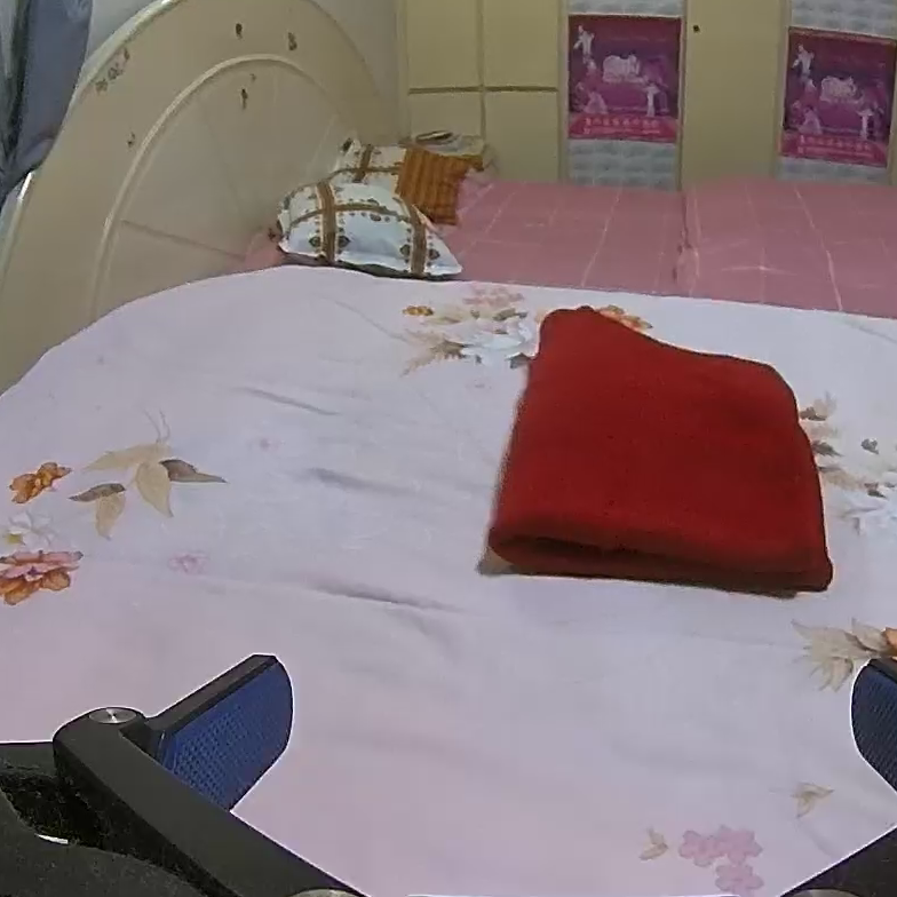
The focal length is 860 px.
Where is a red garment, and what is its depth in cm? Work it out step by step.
Pixel: (661, 465)
Edges: (509, 436), (816, 463)
Size in pixels = sqrt((816 - 509)^2 + (463 - 436)^2) = 308 px
Physical size: about 22.3 cm
Distance = focal length * physical size / size in pixels = 860 * 22.3 / 308 = 62.3 cm
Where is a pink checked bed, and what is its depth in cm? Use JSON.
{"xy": [747, 241], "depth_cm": 182.4}
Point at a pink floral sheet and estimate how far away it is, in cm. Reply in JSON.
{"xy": [301, 470], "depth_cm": 64.4}
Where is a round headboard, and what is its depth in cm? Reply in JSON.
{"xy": [175, 173], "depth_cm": 154.1}
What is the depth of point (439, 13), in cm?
275.8
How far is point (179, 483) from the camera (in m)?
0.62
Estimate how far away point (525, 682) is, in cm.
46.9
